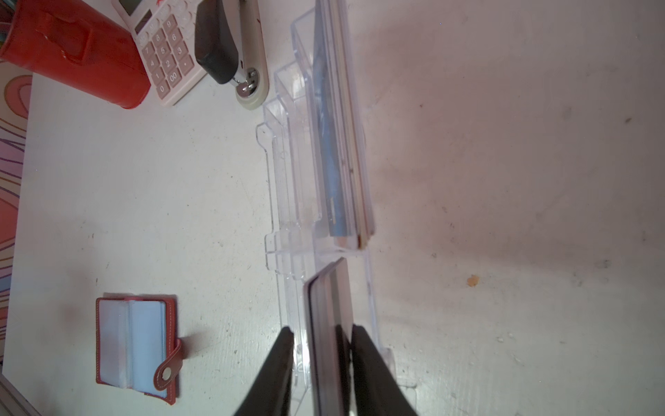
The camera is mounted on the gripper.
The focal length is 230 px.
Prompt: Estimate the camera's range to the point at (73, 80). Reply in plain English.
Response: Roughly 10.4 inches from the viewpoint.

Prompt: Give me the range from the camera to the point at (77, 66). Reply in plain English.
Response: About 10.0 inches from the camera.

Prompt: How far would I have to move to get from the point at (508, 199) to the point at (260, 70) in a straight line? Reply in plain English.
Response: I'd say 8.9 inches.

